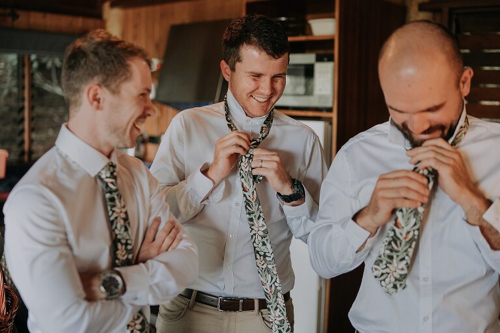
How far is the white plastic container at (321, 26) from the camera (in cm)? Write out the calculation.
Endpoints: (308, 23), (335, 21)
Actual size ≈ 16.9 cm
Size in the image = √((335 − 308)² + (23 − 21)²) = 27 px
Focal length ≈ 570 px
Distance = focal length × actual size ÷ size in the image = 570 × 16.9 ÷ 27 = 356.8 cm
